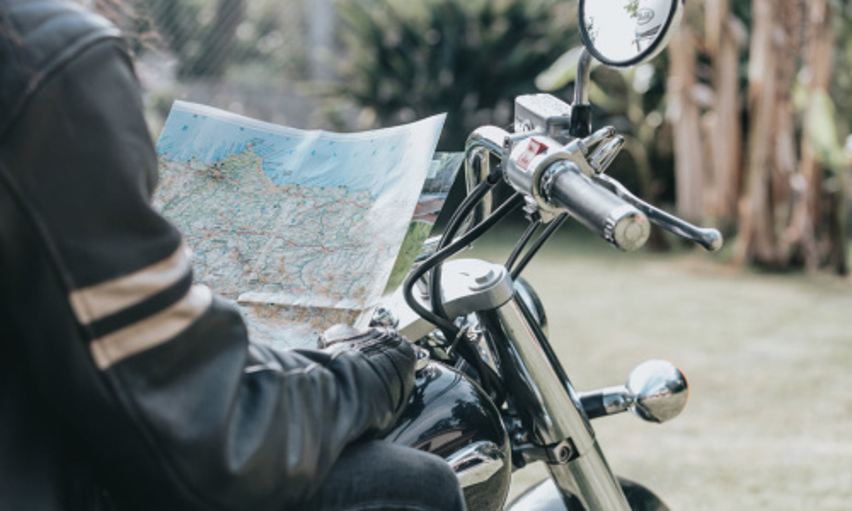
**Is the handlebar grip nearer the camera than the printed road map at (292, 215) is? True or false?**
true

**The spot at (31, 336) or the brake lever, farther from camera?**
the brake lever

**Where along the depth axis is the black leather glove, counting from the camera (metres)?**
approx. 1.3 m

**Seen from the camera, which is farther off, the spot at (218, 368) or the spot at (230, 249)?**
the spot at (230, 249)

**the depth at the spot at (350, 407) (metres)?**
approx. 1.3 m

